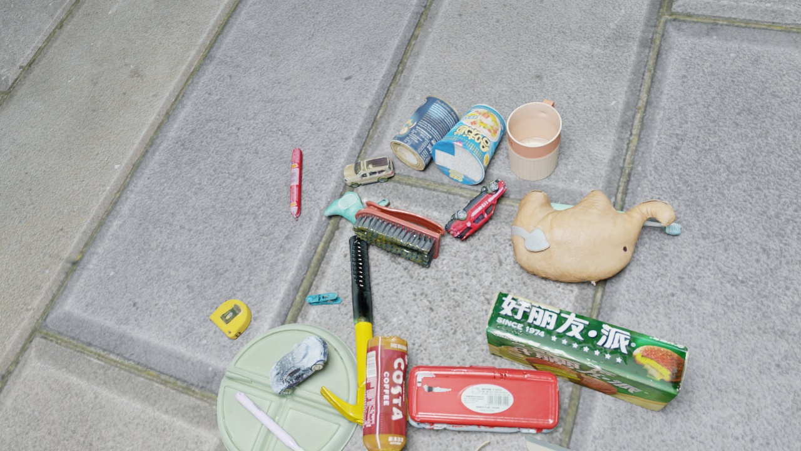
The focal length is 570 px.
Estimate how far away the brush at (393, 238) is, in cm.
91.3
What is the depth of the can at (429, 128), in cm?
98.8
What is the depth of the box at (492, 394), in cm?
78.2
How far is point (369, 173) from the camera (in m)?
0.985
